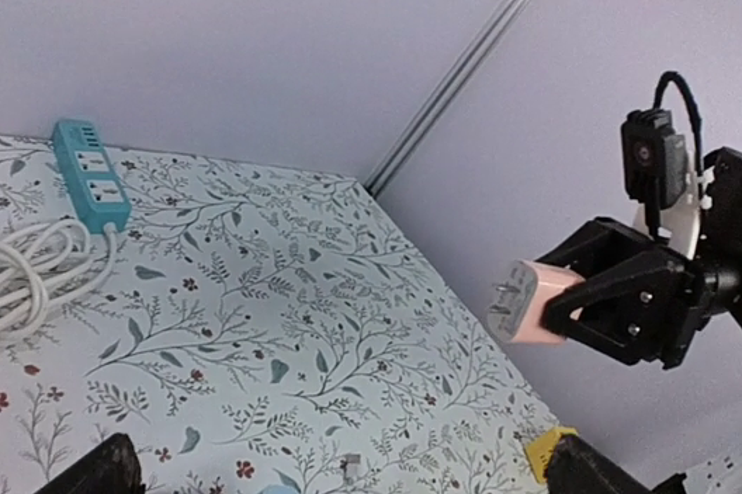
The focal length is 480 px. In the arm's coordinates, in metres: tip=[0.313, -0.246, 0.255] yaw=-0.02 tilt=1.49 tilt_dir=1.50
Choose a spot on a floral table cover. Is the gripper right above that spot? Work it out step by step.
Floral table cover: at (269, 336)
Spot straight below the gripper: below the picture
Gap right in the picture: about 0.077 m
Gap up in the picture: about 0.306 m
Picture right, in the arm's axes = (cos(yaw), sin(yaw)) = (cos(-0.02), sin(-0.02)) = (1.000, -0.020)
Picture up, in the arm's axes = (-sin(yaw), cos(yaw)) = (0.020, 1.000)
Move = gap right * picture right + gap up * picture up = 0.077 * (1.000, -0.020) + 0.306 * (0.020, 1.000) = (0.083, 0.304) m
Goal = tip + move = (0.313, -0.246) + (0.083, 0.304) = (0.396, 0.058) m
Length of the move = sqrt(0.083^2 + 0.304^2) = 0.315 m
Lined up (within 0.02 m)? 0.315 >= 0.02, so no
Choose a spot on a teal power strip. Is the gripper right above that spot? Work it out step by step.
Teal power strip: at (97, 194)
Spot straight below the gripper: below the picture
Gap right in the picture: about -0.148 m
Gap up in the picture: about 0.343 m
Picture right, in the arm's axes = (cos(yaw), sin(yaw)) = (cos(-0.02), sin(-0.02)) = (1.000, -0.020)
Picture up, in the arm's axes = (-sin(yaw), cos(yaw)) = (0.020, 1.000)
Move = gap right * picture right + gap up * picture up = -0.148 * (1.000, -0.020) + 0.343 * (0.020, 1.000) = (-0.141, 0.346) m
Goal = tip + move = (0.313, -0.246) + (-0.141, 0.346) = (0.172, 0.100) m
Length of the move = sqrt((-0.141)^2 + 0.346^2) = 0.374 m
Lined up (within 0.02 m)? 0.374 >= 0.02, so no
